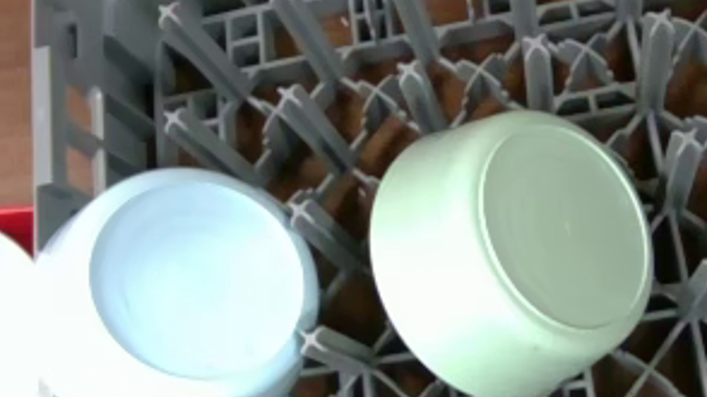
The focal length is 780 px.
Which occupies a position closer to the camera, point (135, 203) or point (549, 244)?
point (549, 244)

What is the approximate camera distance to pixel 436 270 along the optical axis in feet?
0.896

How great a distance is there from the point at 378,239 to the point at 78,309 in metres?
0.111

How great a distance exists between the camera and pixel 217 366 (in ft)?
0.986

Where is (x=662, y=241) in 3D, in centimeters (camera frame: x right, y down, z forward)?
(14.8, 2.0, 35.8)

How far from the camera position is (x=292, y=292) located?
1.056 feet

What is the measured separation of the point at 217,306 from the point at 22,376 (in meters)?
0.179

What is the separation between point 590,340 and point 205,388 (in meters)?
0.144

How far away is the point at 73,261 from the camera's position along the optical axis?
0.305 metres

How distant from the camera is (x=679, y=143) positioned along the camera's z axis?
0.986 ft

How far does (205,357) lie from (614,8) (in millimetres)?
264

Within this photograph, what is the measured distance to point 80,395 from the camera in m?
0.304

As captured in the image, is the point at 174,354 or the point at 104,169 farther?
the point at 104,169

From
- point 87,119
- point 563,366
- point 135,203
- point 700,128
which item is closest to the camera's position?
point 563,366

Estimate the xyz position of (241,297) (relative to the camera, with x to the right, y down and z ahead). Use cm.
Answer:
(-4.3, 4.0, 31.5)

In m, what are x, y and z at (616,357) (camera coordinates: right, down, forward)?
(0.121, 0.072, 0.340)

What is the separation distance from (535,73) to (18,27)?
33.2cm

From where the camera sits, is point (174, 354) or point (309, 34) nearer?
point (174, 354)

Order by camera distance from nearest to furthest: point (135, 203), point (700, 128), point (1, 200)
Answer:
point (135, 203) → point (700, 128) → point (1, 200)

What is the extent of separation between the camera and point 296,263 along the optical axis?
12.89 inches

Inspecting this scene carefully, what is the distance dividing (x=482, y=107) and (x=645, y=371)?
156 millimetres

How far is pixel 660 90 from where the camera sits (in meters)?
0.359

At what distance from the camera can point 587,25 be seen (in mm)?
398
